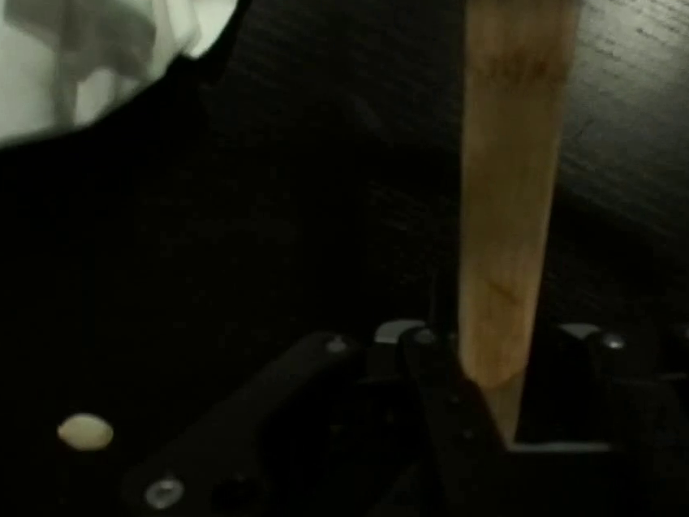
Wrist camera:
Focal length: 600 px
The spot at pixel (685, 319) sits 19.9 centimeters from the camera.
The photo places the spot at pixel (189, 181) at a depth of 19.8 centimeters.
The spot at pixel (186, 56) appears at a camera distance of 19.3 centimeters.
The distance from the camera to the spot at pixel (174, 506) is 8.2 centimeters.
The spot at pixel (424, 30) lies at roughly 18.9 centimeters from the camera.
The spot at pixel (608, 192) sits 19.4 centimeters from the camera.
